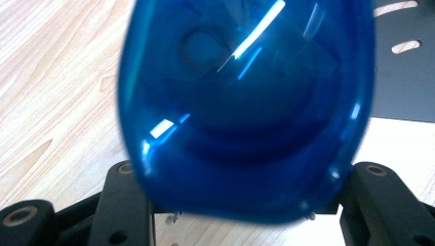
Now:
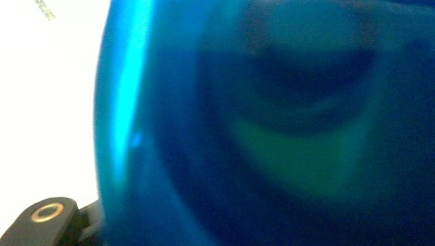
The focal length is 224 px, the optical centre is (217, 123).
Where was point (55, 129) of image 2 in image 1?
[48, 80]
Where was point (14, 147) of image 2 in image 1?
[6, 101]
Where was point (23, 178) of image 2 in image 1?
[19, 133]
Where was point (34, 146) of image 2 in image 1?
[27, 98]
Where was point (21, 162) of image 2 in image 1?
[15, 116]
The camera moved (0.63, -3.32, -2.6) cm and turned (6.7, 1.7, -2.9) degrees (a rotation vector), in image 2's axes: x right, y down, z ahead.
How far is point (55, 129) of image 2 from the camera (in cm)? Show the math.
Match in image 1: (48, 80)
Lens distortion: small
Without the rotation = (48, 80) rotated by (-6.7, -1.7, 2.9) degrees = (42, 97)
Parallax in y = 97 − 129 = -32 px
Pixels from centre = 97 − 123 = -26 px
Depth = (focal length × move down − pixels from centre × move ahead) / parallax = (224 × (-3.32) − (-26) × (-2.6)) / (-32) = (-743.68 − 67.6) / (-32) = -811.28 / (-32) = 25.4 cm
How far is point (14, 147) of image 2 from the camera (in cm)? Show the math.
Match in image 1: (6, 101)
Lens distortion: small
Without the rotation = (6, 101) rotated by (-6.7, -1.7, 2.9) degrees = (-4, 116)
Parallax in y = 116 − 147 = -31 px
Pixels from centre = 116 − 123 = -7 px
Depth = (focal length × move down − pixels from centre × move ahead) / parallax = (224 × (-3.32) − (-7) × (-2.6)) / (-31) = (-743.68 − 18.2) / (-31) = -761.88 / (-31) = 24.6 cm
